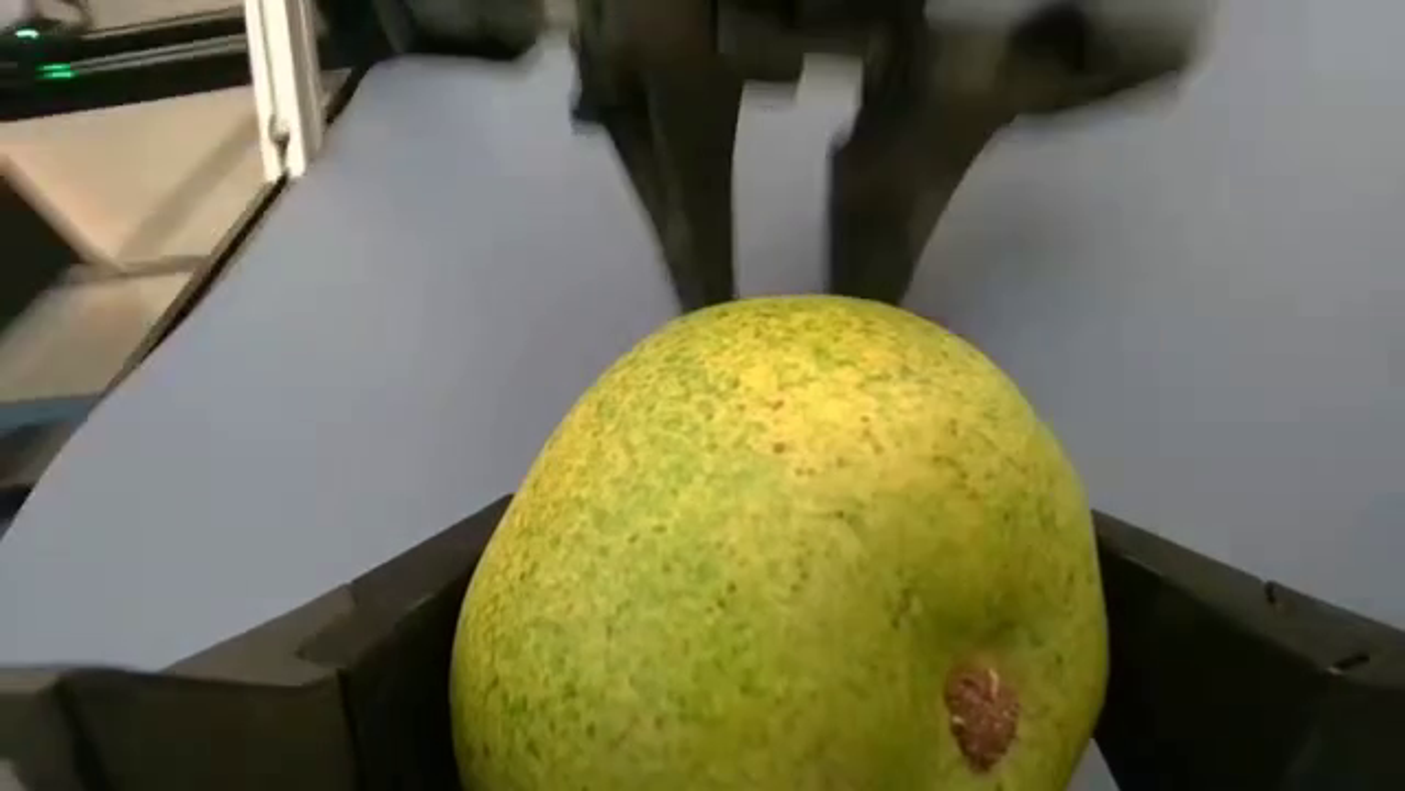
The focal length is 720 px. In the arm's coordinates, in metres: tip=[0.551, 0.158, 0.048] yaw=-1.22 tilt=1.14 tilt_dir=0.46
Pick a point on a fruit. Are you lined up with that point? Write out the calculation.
Fruit: at (782, 605)
Where the gripper would land if lowered straight down: (774, 522)
Gap right in the image: about 0.005 m
Gap up in the image: about -0.034 m
Image right, in the arm's axes = (cos(yaw), sin(yaw)) = (cos(-1.22), sin(-1.22)) = (0.344, -0.939)
Image up, in the arm's axes = (-sin(yaw), cos(yaw)) = (0.939, 0.344)
Move = gap right * image right + gap up * image up = 0.005 * (0.344, -0.939) + (-0.034) * (0.939, 0.344) = (-0.030, -0.016) m
Target = tip + move = (0.551, 0.158) + (-0.030, -0.016) = (0.521, 0.142) m
Distance to move = sqrt((-0.030)^2 + (-0.016)^2) = 0.034 m
Lined up (within 0.02 m)? 0.034 >= 0.02, so no
